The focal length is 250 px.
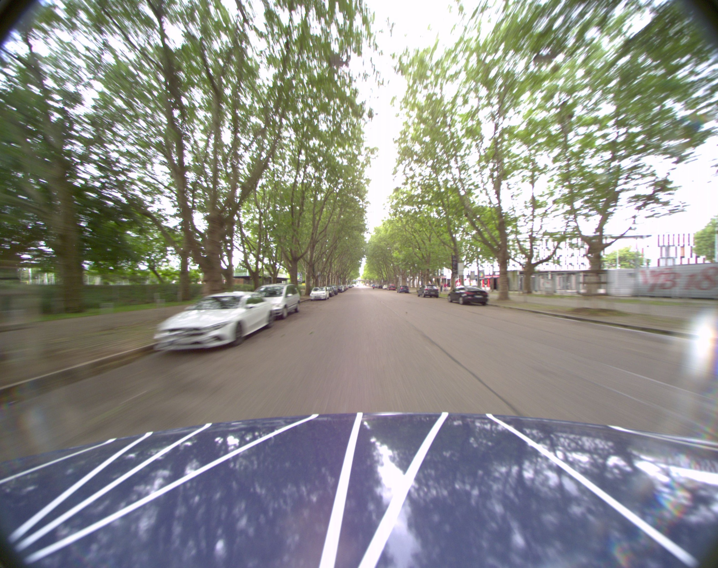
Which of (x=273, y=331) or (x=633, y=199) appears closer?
(x=273, y=331)

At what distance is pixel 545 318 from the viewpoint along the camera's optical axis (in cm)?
1181

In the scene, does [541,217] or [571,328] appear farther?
[541,217]

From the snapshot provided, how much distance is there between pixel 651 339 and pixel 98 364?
1435 cm

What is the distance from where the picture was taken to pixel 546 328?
909 cm

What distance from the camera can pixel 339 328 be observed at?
9.61 metres

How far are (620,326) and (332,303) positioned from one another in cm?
1714

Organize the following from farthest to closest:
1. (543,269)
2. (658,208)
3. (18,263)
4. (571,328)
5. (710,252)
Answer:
(710,252) > (543,269) > (658,208) > (18,263) > (571,328)

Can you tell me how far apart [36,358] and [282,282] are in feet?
209

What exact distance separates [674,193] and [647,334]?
62.8 ft

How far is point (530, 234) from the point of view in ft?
88.7

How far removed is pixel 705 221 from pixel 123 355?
3551 inches

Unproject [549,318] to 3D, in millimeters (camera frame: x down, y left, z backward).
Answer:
(1496, -9068, -12078)

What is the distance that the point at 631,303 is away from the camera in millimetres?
16403

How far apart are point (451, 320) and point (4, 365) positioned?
1265 cm

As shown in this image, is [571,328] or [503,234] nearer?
[571,328]

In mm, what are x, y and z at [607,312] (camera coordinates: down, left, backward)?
(1246, -12006, -12234)

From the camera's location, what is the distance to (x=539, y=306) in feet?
51.8

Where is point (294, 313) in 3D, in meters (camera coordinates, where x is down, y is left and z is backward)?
(1.60, 4.01, -15.22)

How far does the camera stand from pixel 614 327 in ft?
30.9

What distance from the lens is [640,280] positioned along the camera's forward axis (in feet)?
71.7

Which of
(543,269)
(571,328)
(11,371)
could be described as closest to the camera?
(11,371)

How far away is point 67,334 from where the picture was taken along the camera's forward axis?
837 cm
